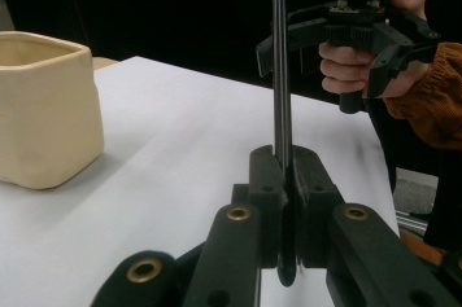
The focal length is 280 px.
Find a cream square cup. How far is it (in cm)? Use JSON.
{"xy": [40, 131], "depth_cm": 20.9}
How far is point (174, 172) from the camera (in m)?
0.291
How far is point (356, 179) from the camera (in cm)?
33.4
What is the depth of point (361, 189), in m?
0.318
